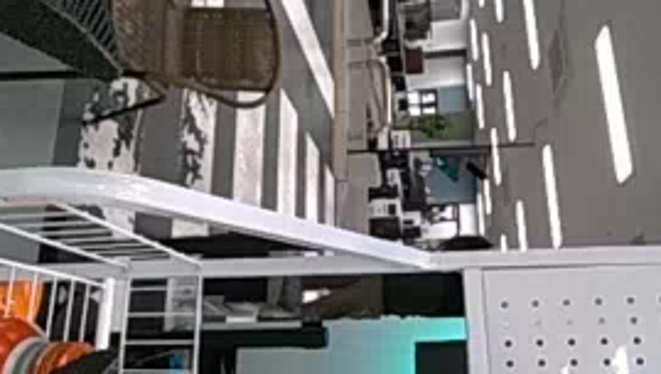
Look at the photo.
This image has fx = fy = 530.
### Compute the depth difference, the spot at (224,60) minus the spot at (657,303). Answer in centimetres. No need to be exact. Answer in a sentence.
The distance from the camera to the spot at (224,60) exceeds that to the spot at (657,303) by 146 centimetres.

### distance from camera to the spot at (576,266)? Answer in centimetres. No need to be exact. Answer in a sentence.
The spot at (576,266) appears at a camera distance of 44 centimetres.

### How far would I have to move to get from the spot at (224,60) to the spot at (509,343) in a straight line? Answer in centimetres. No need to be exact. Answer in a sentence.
The distance from the spot at (224,60) to the spot at (509,343) is 163 centimetres.

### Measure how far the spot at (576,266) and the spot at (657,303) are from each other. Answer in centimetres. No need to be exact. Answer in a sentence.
The actual distance between the spot at (576,266) and the spot at (657,303) is close to 7 centimetres.

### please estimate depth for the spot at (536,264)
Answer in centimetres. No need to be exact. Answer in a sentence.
The distance from the camera to the spot at (536,264) comes out to 45 centimetres.

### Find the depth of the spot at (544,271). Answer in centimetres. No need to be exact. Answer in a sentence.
The depth of the spot at (544,271) is 44 centimetres.

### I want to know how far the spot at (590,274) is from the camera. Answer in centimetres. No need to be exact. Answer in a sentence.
From the viewpoint of this photo, the spot at (590,274) is 44 centimetres away.

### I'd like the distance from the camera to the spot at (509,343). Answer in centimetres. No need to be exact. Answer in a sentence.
Along the camera's viewing axis, the spot at (509,343) is 43 centimetres out.

